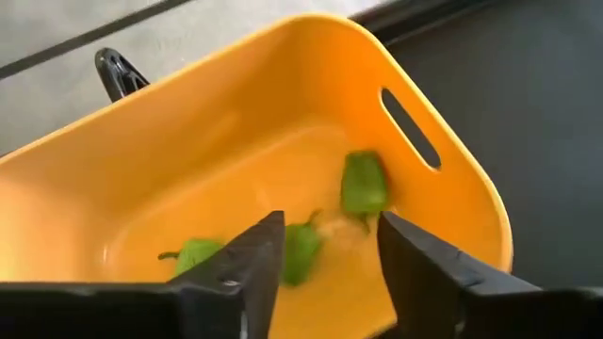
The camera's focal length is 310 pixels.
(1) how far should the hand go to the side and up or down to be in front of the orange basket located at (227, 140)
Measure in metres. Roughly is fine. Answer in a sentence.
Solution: That's 0.06 meters to the left and 0.01 meters up.
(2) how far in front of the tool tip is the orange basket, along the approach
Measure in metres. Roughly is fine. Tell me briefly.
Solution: 0.09 meters along the approach axis.
